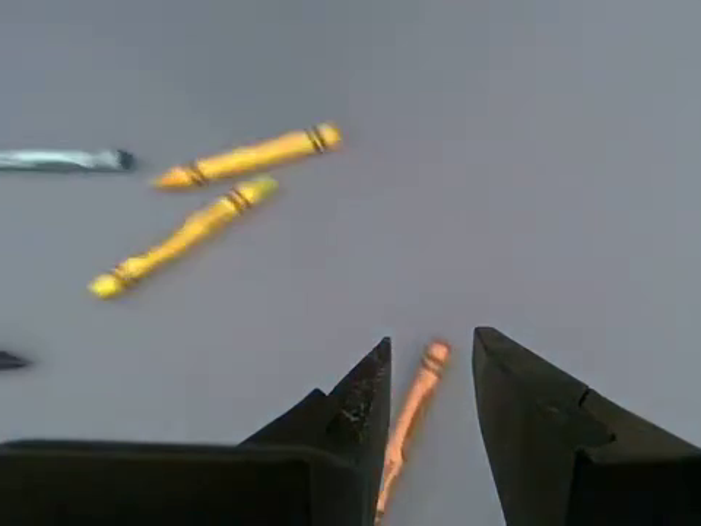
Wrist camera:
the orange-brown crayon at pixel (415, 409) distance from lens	18 centimetres
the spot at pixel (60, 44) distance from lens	28 centimetres
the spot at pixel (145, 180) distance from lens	24 centimetres
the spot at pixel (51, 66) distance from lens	27 centimetres
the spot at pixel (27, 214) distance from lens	23 centimetres
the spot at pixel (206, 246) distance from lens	22 centimetres
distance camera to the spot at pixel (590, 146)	23 centimetres
